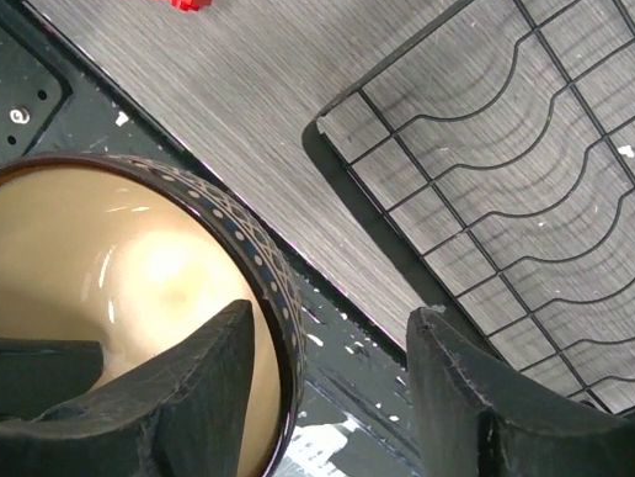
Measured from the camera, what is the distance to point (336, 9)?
30.0 centimetres

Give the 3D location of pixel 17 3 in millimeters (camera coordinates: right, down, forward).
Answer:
(-183, -144, 334)

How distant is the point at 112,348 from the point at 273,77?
0.632ft

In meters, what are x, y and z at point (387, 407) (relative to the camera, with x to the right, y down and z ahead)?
(0.053, 0.128, 0.399)

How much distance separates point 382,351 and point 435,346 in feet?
0.933

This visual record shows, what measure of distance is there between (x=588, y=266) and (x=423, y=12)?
17.8 cm

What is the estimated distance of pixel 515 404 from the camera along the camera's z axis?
0.075 metres

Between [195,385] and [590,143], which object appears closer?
[195,385]

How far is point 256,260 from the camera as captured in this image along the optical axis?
0.136 m

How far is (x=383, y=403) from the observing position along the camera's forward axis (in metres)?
0.398

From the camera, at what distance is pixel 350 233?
13.81 inches

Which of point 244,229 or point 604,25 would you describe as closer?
point 244,229

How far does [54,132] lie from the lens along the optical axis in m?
0.354

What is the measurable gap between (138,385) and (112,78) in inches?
11.67

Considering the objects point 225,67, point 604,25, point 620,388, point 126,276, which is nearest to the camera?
point 126,276

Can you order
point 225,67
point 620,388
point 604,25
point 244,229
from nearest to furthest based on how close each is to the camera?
point 244,229 < point 604,25 < point 225,67 < point 620,388

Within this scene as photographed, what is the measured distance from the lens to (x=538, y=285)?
1.072 ft

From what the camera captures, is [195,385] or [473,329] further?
[473,329]

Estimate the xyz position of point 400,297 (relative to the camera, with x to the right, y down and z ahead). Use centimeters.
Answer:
(5.7, 4.0, 36.3)

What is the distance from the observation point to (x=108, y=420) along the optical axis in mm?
66

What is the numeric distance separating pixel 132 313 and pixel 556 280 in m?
0.252

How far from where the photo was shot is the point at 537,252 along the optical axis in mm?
319

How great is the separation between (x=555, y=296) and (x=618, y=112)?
4.52 inches
